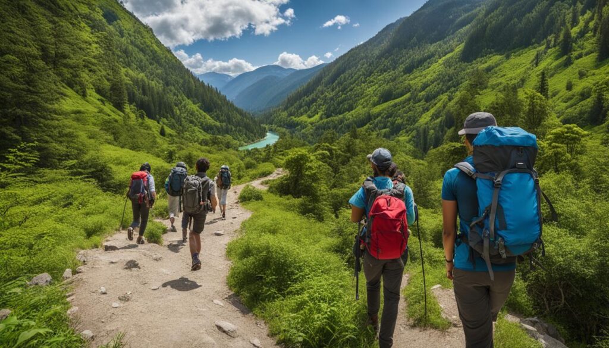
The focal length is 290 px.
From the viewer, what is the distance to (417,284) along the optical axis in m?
8.91

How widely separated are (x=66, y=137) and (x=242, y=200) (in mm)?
15035

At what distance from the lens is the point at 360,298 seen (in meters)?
6.77

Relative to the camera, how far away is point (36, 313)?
4.37m

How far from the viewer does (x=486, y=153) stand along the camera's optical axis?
3.28 metres

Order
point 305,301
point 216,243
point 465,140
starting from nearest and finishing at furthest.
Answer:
point 465,140 < point 305,301 < point 216,243

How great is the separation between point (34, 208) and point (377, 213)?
9.10m

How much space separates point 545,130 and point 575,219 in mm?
29455

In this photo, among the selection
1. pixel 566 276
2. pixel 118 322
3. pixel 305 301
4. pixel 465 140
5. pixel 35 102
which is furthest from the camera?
pixel 35 102

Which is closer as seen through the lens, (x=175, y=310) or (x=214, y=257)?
(x=175, y=310)

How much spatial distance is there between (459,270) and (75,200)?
18.2 meters

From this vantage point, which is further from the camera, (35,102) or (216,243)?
(35,102)

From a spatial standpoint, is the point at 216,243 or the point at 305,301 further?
the point at 216,243

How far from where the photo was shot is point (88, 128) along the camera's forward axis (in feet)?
153

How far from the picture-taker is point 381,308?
684 cm

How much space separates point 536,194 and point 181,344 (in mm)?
5557

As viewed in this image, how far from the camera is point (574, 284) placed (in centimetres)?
927

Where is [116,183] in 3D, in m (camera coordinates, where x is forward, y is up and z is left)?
(24.03, -0.78, 15.37)

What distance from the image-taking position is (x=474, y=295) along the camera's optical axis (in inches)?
143

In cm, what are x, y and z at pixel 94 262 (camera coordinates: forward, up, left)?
(841, -252, 601)

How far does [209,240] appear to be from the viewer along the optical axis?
13.0 metres

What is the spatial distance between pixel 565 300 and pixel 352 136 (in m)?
46.3

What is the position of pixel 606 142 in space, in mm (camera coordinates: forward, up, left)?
(44656, 4784, -45811)
